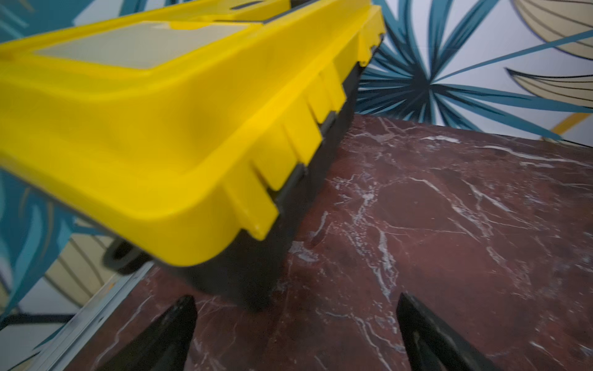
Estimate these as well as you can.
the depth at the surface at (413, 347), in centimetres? 8.3
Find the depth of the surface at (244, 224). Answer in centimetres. 8.0
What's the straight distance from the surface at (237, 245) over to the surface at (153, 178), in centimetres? 3.9
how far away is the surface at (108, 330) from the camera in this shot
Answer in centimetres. 18.0
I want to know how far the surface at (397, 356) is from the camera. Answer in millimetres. 157
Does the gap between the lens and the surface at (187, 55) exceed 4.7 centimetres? Yes
